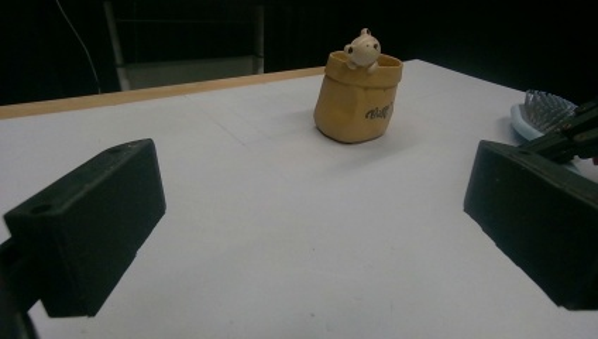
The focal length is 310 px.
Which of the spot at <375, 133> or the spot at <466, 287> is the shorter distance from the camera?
In the depth comparison of the spot at <375, 133> and the spot at <466, 287>, the closer one is the spot at <466, 287>.
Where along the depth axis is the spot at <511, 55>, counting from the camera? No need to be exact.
Measured from the camera, the spot at <511, 55> is 44 in away.
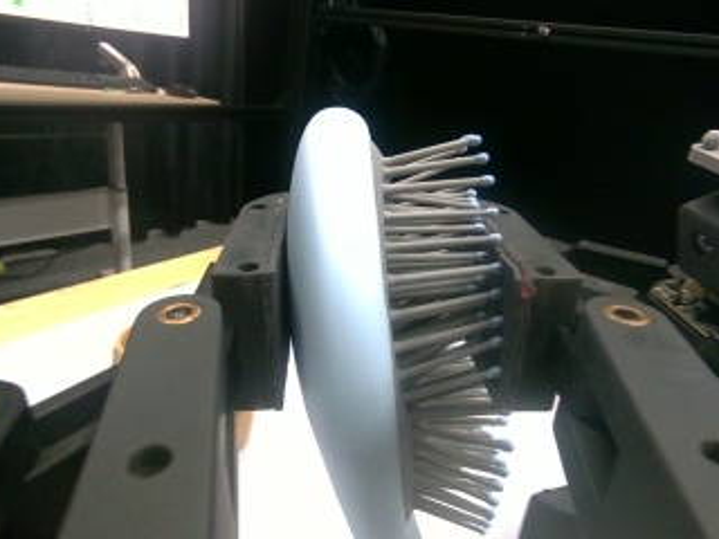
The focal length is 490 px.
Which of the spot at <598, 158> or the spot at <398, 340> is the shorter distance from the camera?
In the depth comparison of the spot at <598, 158> and the spot at <398, 340>, the closer one is the spot at <398, 340>.
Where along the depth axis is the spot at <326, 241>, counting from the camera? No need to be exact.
Measured from the camera, the spot at <326, 241> is 3 in away.
